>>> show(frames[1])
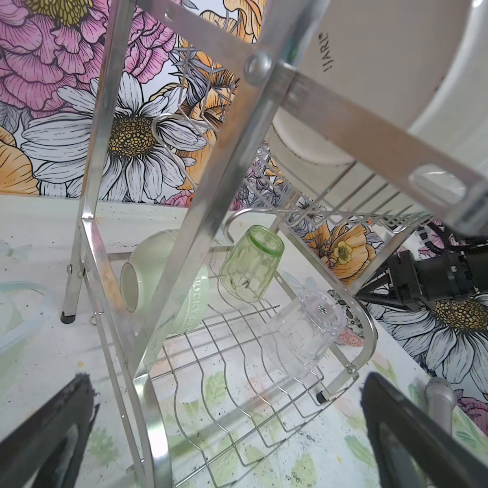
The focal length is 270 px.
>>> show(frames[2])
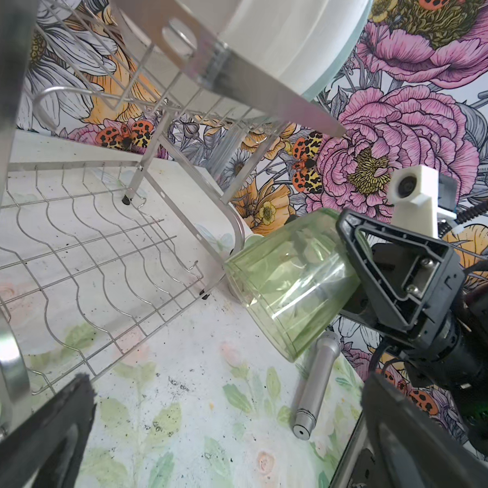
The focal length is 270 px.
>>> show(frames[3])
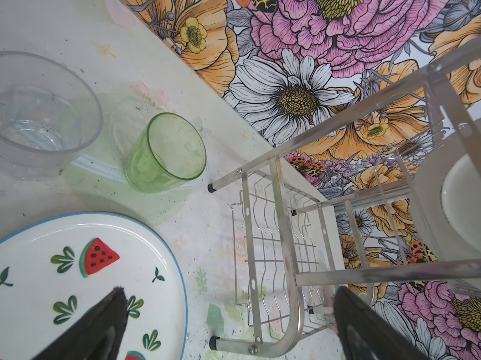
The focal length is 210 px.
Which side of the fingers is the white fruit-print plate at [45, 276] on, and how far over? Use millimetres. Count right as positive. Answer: -165
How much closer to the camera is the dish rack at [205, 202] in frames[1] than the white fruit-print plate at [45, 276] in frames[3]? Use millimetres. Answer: 71
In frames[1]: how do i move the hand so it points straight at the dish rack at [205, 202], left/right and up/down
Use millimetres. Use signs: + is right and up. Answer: (-9, 47)
